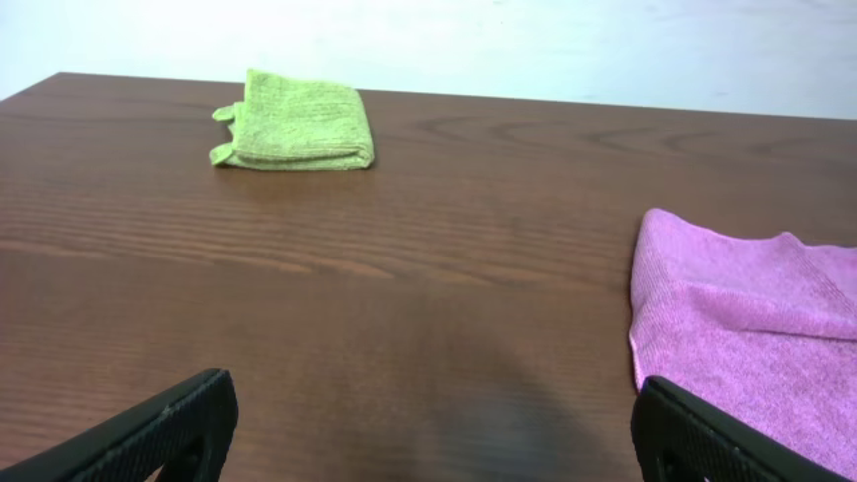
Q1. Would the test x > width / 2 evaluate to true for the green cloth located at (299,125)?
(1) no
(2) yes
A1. 1

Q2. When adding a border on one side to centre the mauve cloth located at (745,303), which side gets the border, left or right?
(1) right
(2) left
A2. 1

